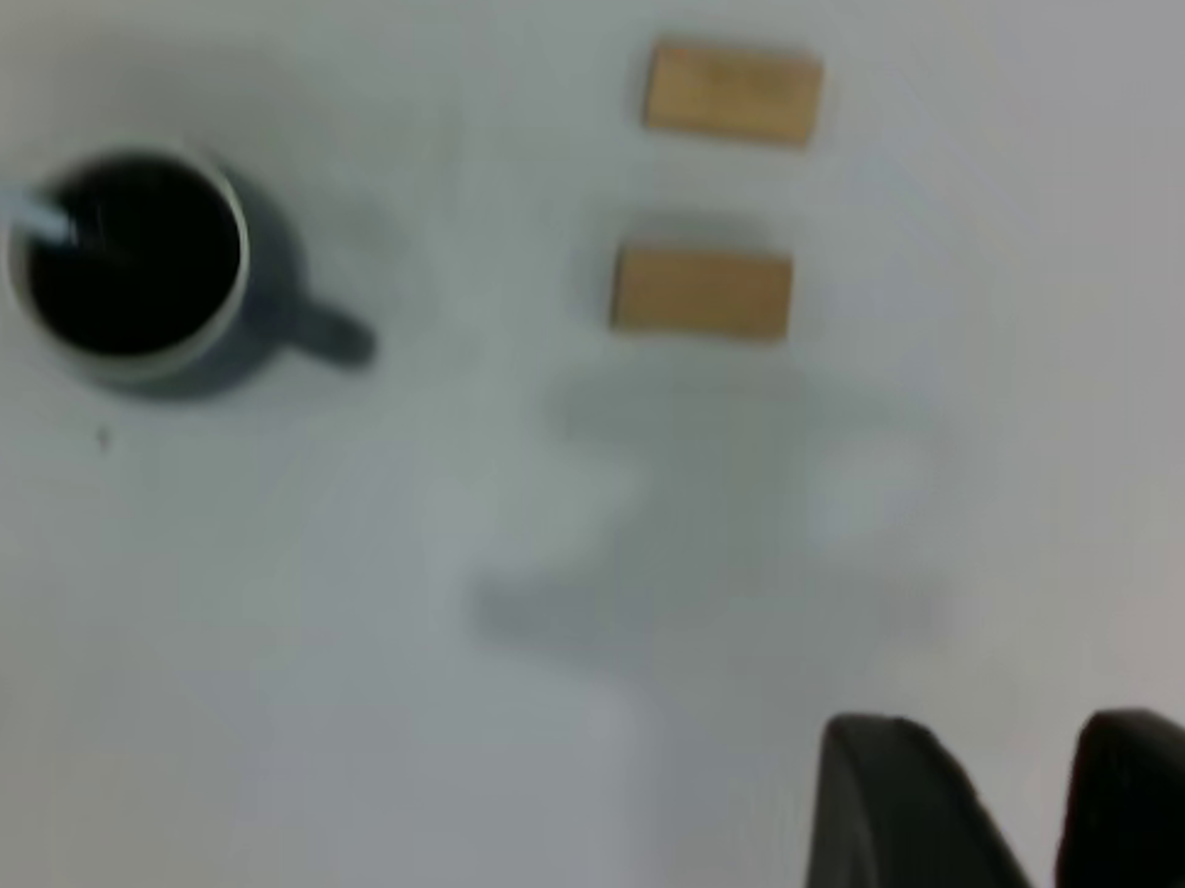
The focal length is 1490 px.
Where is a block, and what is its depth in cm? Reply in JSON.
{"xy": [711, 292], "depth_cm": 51.8}
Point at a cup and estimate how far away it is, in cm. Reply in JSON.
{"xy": [182, 302], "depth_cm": 54.3}
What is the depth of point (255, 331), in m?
0.523
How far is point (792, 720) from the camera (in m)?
0.535
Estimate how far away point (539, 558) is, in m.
0.544
